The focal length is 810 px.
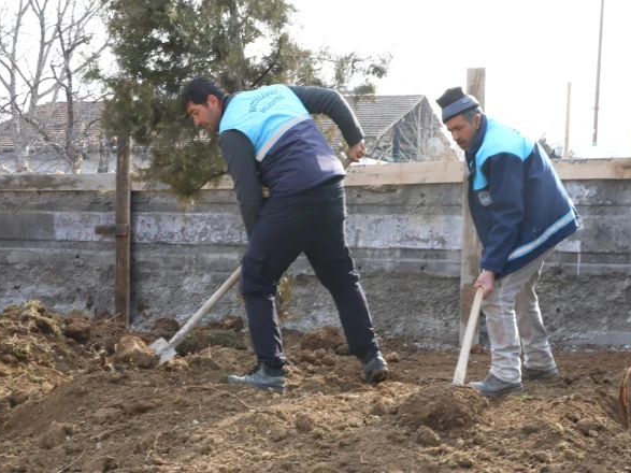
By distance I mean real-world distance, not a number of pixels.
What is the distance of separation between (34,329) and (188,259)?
1582 mm

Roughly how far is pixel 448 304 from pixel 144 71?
2803 millimetres

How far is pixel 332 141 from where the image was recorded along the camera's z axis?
6.15 metres

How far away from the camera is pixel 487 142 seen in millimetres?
3992

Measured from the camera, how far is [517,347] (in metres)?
4.04

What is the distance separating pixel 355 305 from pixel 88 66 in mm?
2725

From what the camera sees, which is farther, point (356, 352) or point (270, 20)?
point (270, 20)

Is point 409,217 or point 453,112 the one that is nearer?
point 453,112

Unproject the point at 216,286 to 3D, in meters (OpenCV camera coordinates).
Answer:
(-0.84, 0.43, 7.02)

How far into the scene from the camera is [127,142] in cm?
678

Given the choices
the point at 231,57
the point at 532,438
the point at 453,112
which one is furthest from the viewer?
the point at 231,57

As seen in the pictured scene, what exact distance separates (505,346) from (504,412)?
20.2 inches

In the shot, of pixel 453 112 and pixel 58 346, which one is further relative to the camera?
pixel 58 346

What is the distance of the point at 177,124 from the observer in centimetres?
565

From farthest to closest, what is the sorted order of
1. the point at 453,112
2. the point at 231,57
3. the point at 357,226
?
the point at 357,226
the point at 231,57
the point at 453,112

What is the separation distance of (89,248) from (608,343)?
15.3ft

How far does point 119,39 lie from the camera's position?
5594 millimetres

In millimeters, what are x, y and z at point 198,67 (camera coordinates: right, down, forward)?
(-798, -1159, 5635)

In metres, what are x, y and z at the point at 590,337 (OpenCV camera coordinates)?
(2.00, 0.73, 5.79)

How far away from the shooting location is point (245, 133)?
163 inches

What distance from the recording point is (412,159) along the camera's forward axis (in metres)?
19.2

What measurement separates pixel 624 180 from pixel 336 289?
2.55 metres

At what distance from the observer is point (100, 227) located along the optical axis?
7419 millimetres
